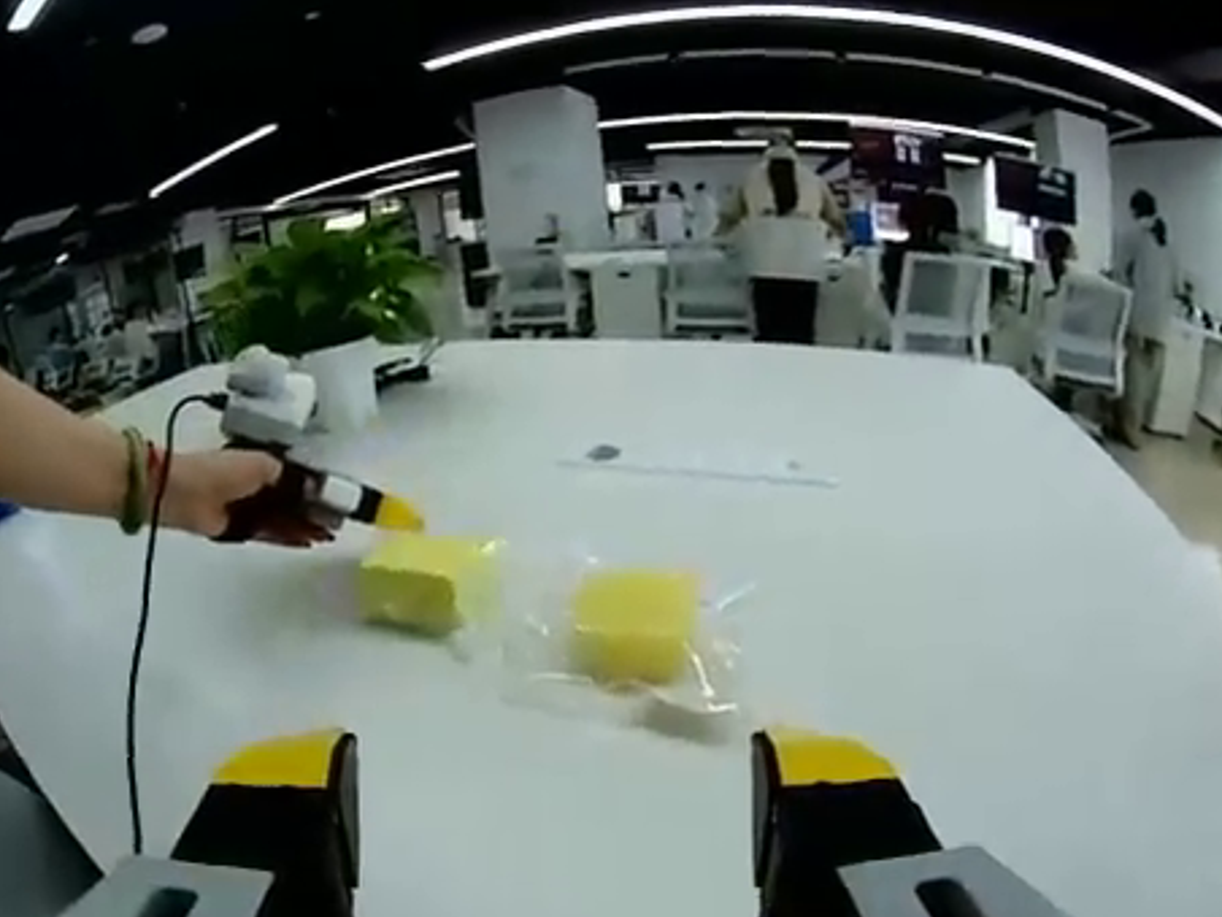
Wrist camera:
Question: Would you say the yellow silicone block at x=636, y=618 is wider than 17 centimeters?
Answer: no

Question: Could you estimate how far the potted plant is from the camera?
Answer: The depth is 69.9 centimeters.

